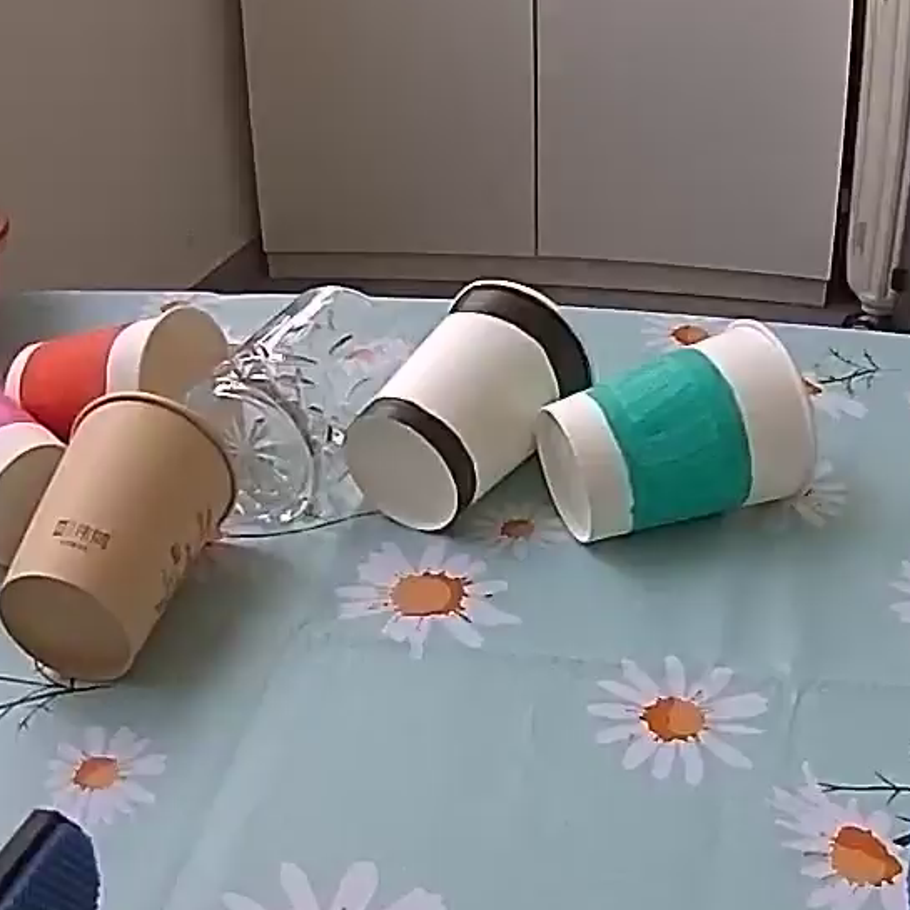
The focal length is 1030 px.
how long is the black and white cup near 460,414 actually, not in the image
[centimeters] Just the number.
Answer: 11.1
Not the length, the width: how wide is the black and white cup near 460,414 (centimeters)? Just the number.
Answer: 6.2
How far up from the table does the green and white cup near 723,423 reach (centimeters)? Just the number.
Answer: 6.6
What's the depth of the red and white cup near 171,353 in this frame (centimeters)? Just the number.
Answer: 41.7
